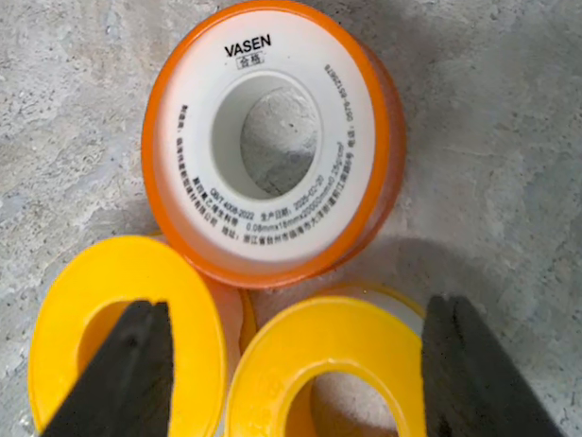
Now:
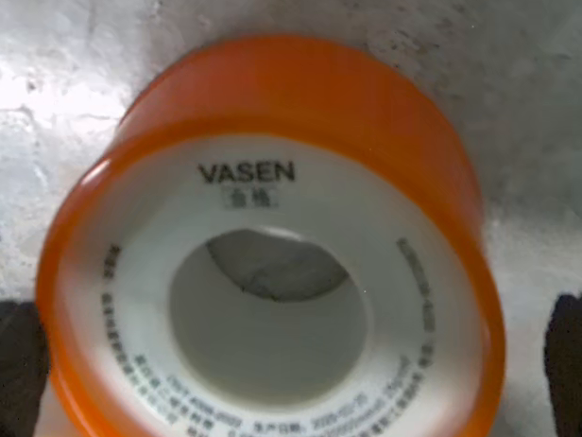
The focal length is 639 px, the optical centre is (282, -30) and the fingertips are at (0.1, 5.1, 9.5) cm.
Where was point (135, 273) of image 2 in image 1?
[194, 121]
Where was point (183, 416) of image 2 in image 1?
[220, 218]
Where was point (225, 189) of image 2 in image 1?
[238, 58]
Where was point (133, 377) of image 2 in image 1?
[192, 195]
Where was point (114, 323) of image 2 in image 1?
[183, 157]
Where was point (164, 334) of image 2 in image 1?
[209, 160]
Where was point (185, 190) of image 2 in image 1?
[218, 63]
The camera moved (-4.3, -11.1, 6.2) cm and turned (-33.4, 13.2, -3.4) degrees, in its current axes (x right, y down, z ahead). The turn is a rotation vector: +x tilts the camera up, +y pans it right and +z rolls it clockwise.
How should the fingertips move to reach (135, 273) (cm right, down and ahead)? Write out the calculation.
Match in image 1: (194, 121)
Lens distortion: small
Without the rotation = (194, 121) rotated by (33.4, -13.2, 3.4) degrees = (27, -279)
Parallax in y = -279 − 273 = -552 px
Pixels from centre = -279 − (-30) = -249 px
Depth = (focal length × move down − pixels from centre × move ahead) ÷ parallax = (639 × (-11.1) − (-249) × 6.2) ÷ (-552) = (-7092.9 − (-1543.8)) ÷ (-552) = -5549.1 ÷ (-552) = 10.1 cm
Right of the camera ≈ -2.3 cm
Down from the camera ≈ 4.5 cm
From the fingertips = (right, down, depth) − fingertips = (-2.3, 4.5, 10.1) − (0.1, 5.1, 9.5) = (-2.4, -0.6, 0.6) cm
Is that point where the fingertips would close? maybe
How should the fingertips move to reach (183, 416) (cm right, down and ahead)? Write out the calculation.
Match in image 1: (220, 218)
Lens distortion: small
Without the rotation = (220, 218) rotated by (33.4, -13.2, 3.4) degrees = (64, -176)
Parallax in y = -176 − 416 = -592 px
Pixels from centre = -176 − (-30) = -146 px
Depth = (focal length × move down − pixels from centre × move ahead) ÷ parallax = (639 × (-11.1) − (-146) × 6.2) ÷ (-592) = (-7092.9 − (-905.2)) ÷ (-592) = -6187.7 ÷ (-592) = 10.5 cm
Right of the camera ≈ -1.6 cm
Down from the camera ≈ 6.9 cm
From the fingertips = (right, down, depth) − fingertips = (-1.6, 6.9, 10.5) − (0.1, 5.1, 9.5) = (-1.7, 1.8, 1.0) cm
Is that point where the fingertips would close? no
